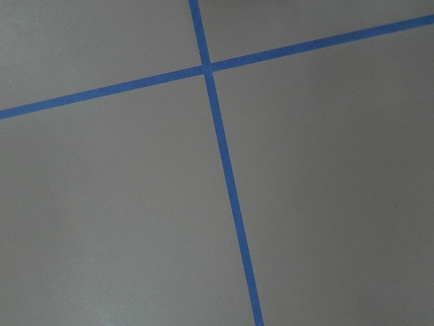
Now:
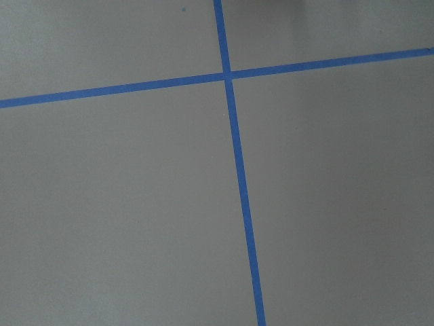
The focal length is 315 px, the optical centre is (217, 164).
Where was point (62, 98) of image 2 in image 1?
[33, 109]
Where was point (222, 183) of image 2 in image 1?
[210, 188]
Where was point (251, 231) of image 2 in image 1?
[245, 237]
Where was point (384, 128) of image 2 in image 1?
[392, 114]
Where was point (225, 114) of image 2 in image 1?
[208, 112]
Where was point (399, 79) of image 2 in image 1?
[409, 54]
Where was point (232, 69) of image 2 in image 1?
[212, 60]
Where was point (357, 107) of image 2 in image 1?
[359, 92]
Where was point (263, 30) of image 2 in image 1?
[244, 11]
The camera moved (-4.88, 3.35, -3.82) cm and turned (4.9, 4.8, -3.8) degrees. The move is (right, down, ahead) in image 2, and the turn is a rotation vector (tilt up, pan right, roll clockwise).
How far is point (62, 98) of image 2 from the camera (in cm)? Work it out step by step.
Same point in image 1: (33, 109)
Lens distortion: small
With the camera's turn undone = (33, 109) rotated by (-4.9, -4.8, 3.8) degrees = (2, 121)
Parallax in x = 2 - 62 = -60 px
Pixels from centre = 2 - 217 = -215 px
Depth = (focal length × move right - pixels from centre × move ahead) / parallax = (315 × (-4.88) - (-215) × (-3.82)) / (-60) = (-1537.2 - 821.3) / (-60) = -2358.5 / (-60) = 39.3 cm
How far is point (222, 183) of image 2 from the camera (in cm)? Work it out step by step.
Same point in image 1: (210, 188)
Lens distortion: small
With the camera's turn undone = (210, 188) rotated by (-4.9, -4.8, 3.8) degrees = (181, 214)
Parallax in x = 181 - 222 = -41 px
Pixels from centre = 181 - 217 = -36 px
Depth = (focal length × move right - pixels from centre × move ahead) / parallax = (315 × (-4.88) - (-36) × (-3.82)) / (-41) = (-1537.2 - 137.52) / (-41) = -1674.72 / (-41) = 40.8 cm
